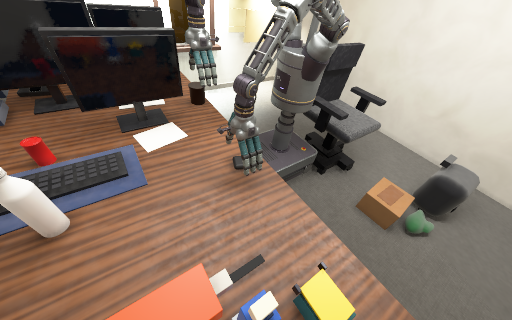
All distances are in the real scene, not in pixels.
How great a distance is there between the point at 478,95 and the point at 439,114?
0.354m

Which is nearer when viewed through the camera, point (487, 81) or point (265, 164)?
point (265, 164)

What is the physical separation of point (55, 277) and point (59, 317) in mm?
123

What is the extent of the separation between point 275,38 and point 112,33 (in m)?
0.754

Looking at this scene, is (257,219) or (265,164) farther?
(265,164)

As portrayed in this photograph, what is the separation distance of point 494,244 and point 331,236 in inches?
84.07

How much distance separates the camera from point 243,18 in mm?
2770

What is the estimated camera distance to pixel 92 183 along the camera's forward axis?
840 millimetres

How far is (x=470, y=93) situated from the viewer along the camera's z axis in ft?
6.960

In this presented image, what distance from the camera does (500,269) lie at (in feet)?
5.359

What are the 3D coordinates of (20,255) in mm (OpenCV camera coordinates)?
(-764, 310, 644)

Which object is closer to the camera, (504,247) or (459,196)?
(459,196)

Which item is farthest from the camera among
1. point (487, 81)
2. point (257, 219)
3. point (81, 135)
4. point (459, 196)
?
point (487, 81)

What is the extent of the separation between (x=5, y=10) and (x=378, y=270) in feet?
8.626

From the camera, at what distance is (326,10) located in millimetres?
852

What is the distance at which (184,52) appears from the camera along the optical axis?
2.734m

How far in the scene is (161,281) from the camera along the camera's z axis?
0.641 m

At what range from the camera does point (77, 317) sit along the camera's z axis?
0.555 meters

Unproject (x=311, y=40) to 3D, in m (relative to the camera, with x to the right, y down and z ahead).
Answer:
(0.339, -0.730, 1.213)

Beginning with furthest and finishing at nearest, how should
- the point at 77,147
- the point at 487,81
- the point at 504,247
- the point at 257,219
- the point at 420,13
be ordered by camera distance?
the point at 420,13
the point at 487,81
the point at 504,247
the point at 77,147
the point at 257,219

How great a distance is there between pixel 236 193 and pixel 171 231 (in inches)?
12.18

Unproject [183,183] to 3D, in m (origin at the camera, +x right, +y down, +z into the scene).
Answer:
(-0.340, 0.110, 0.931)

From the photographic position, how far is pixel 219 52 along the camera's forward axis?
3009 mm
